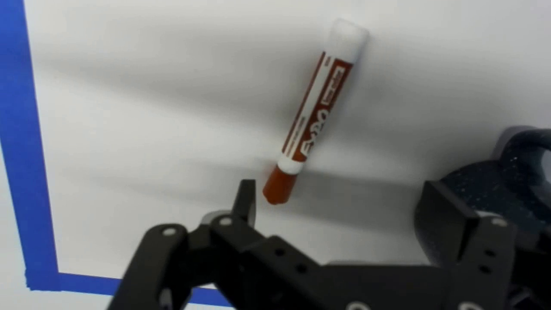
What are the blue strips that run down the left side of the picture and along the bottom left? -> They are strips of blue tape.
What depth does the camera see the spot at pixel [170, 69] at, in cm? -> 17.5
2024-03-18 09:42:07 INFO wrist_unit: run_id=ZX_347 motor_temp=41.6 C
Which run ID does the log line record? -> The log line records the run ID ZX_347.
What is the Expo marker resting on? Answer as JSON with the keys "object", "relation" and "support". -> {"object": "Expo marker", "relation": "on", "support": "white surface"}
Need depth of the marker at pixel [316, 112] from the camera. Use cm. -> 17.7
For the spot at pixel [321, 52] and the mug at pixel [478, 181], whose distance to the camera is larger? -> mug at pixel [478, 181]
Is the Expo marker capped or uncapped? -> The Expo marker is capped.
